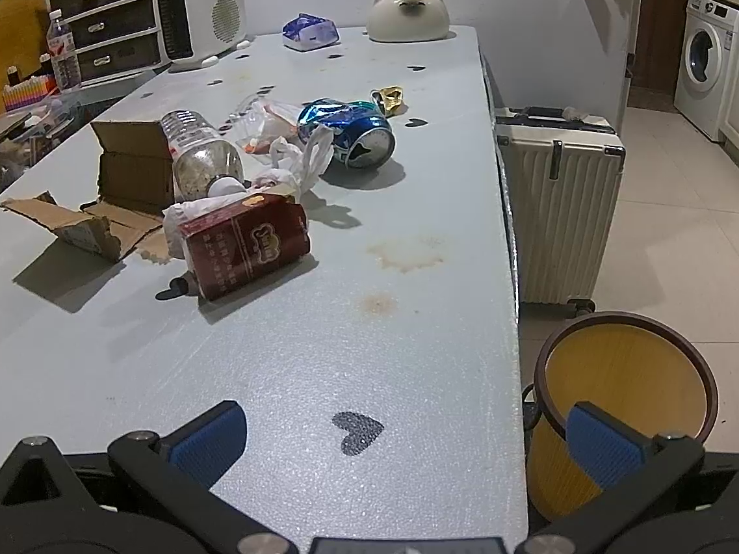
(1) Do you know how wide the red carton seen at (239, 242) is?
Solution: ~5.6 cm
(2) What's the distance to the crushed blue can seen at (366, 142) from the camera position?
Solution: ~43.1 cm
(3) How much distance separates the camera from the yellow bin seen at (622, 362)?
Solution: ~67.2 cm
